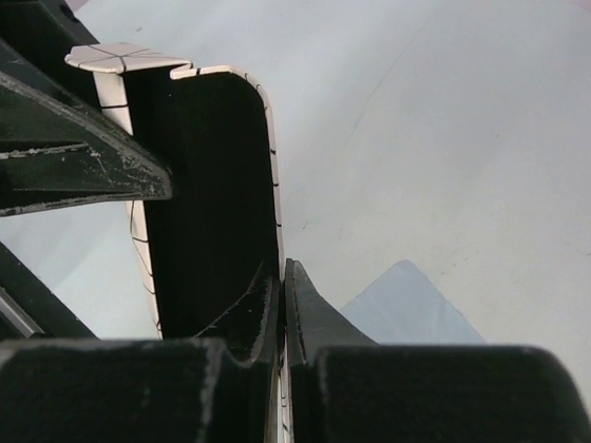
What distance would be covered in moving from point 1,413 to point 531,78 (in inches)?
23.82

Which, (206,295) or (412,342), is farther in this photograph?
(412,342)

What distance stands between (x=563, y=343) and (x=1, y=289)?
1.996 feet

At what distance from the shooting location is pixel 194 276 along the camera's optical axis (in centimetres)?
18.5

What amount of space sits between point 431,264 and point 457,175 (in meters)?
0.111

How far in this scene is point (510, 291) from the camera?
0.430 m

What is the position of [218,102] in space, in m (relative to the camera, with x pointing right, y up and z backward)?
(-0.026, 0.041, -0.142)

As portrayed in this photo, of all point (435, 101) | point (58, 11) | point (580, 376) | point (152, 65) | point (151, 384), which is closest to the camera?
point (151, 384)

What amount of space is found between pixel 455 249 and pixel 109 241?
1.282ft

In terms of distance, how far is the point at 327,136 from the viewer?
0.503 m

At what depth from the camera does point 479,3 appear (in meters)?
0.553

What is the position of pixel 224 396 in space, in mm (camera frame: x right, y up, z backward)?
(-7, -17, -41)

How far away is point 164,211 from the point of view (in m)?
0.176

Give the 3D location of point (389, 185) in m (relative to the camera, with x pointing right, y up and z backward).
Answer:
(0.108, 0.042, -0.478)

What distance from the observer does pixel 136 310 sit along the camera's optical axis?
44.7cm

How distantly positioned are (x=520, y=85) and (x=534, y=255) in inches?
8.48

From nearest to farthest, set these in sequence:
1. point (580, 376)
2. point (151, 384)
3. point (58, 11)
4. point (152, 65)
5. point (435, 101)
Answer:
point (151, 384), point (152, 65), point (58, 11), point (580, 376), point (435, 101)

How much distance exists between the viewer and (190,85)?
0.143m

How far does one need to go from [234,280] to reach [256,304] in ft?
0.246

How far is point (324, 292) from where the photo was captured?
442 mm

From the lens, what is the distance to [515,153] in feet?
1.577

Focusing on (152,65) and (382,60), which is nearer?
(152,65)

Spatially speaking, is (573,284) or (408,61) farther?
(408,61)
